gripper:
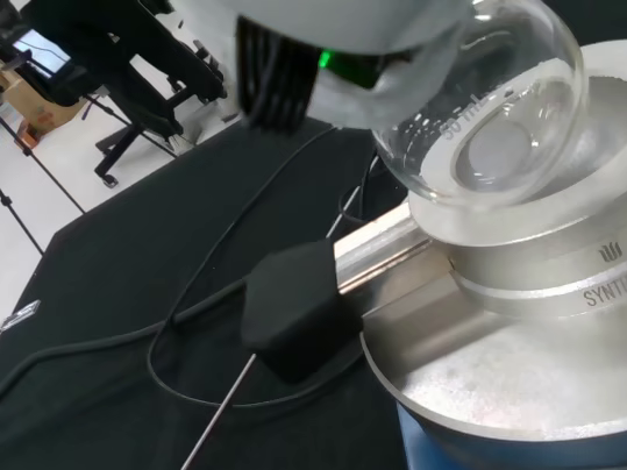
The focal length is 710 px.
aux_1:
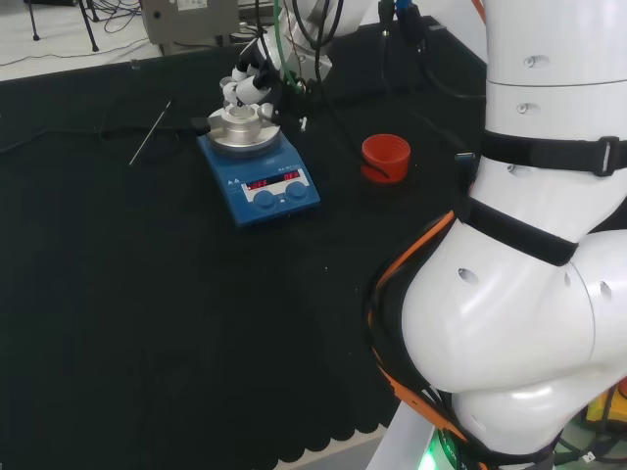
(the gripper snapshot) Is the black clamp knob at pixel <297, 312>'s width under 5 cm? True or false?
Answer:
true
